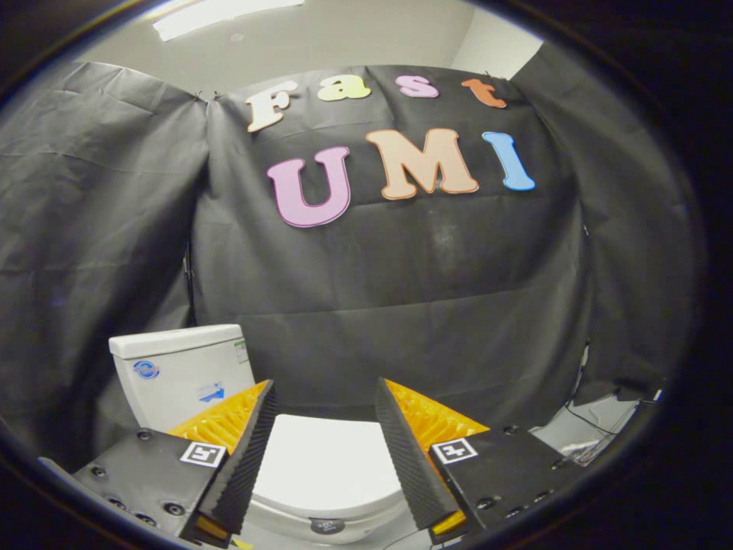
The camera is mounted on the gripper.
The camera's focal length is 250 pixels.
the depth at the surface at 372,221?
1: 823 mm
2: 389 mm

1

Camera-to-white tank near 180,368 range?
1: 408 mm
2: 1976 mm
3: 1168 mm
4: 690 mm

1

What distance separates the white tank near 180,368 from the surface at 257,295?
1: 260 mm
2: 452 mm

2

Tell me how far it is between the surface at 372,221 and the surface at 240,243.
1: 230 mm
2: 108 mm
3: 489 mm

3

Distance between the surface at 290,249 and the surface at 501,272 please
1: 738 mm
2: 1592 mm
3: 342 mm

1

Say the depth of the surface at 259,339.
1: 813 mm
2: 555 mm

1

Find the distance between the surface at 501,272 and the camera.
1: 797 mm
2: 1740 mm
3: 3799 mm
4: 8298 mm

1

For this image, determine the depth of the surface at 369,171.
1: 812 mm
2: 1687 mm

1

